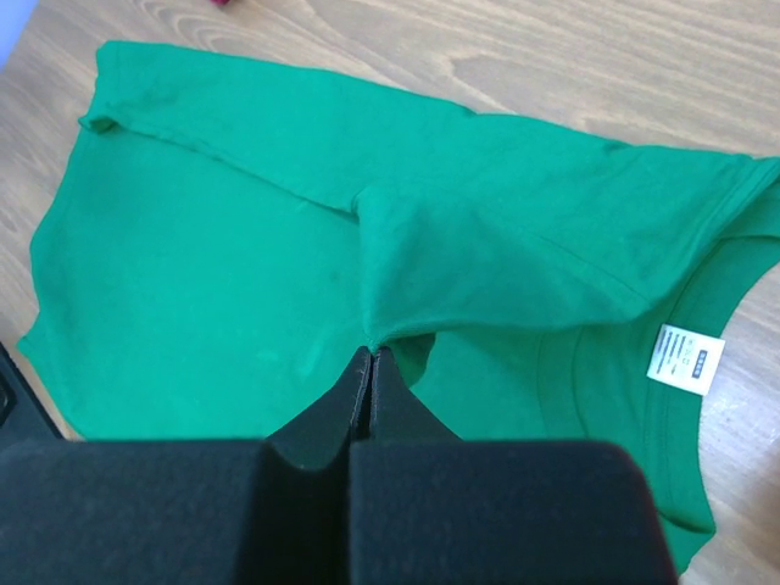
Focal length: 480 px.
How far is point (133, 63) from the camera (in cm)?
47.7
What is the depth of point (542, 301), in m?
0.287
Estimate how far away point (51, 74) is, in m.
0.544
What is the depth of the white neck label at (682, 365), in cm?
26.1
